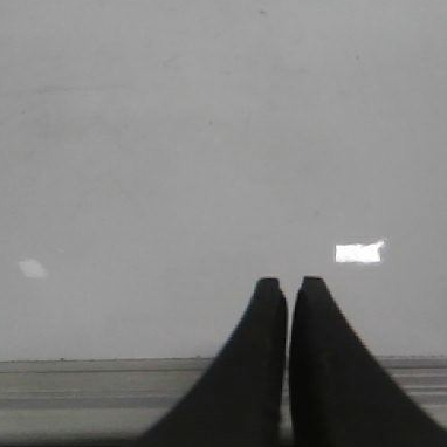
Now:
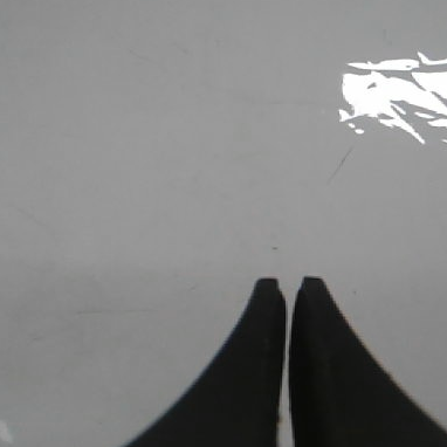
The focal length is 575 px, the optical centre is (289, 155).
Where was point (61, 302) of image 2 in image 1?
[22, 81]
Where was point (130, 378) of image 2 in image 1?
[110, 158]
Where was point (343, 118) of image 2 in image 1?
out of view
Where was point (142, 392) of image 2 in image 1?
[124, 172]
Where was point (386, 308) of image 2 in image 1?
[395, 73]
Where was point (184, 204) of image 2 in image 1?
out of view
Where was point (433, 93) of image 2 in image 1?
out of view
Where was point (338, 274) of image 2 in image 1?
[339, 38]
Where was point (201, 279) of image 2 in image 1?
[180, 50]
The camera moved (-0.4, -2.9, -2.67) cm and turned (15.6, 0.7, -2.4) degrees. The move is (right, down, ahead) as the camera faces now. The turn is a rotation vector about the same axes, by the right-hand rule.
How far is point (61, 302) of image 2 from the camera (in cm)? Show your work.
Match in image 1: (22, 81)
Lens distortion: small
Without the rotation = (22, 81) rotated by (-15.6, -0.7, 2.4) degrees = (14, 227)
Disparity in y = 227 - 302 = -75 px
Pixels from centre = 227 - 155 = 72 px
Depth = (focal length × move down - pixels from centre × move ahead) / disparity = (575 × (-2.9) - 72 × (-2.67)) / (-75) = (-1667.5 - (-192.24)) / (-75) = -1475.26 / (-75) = 19.7 cm
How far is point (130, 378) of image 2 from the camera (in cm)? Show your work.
Match in image 1: (110, 158)
Lens distortion: small
Without the rotation = (110, 158) rotated by (-15.6, -0.7, 2.4) degrees = (92, 311)
Disparity in y = 311 - 378 = -67 px
Pixels from centre = 311 - 155 = 156 px
Depth = (focal length × move down - pixels from centre × move ahead) / disparity = (575 × (-2.9) - 156 × (-2.67)) / (-67) = (-1667.5 - (-416.52)) / (-67) = -1250.98 / (-67) = 18.7 cm
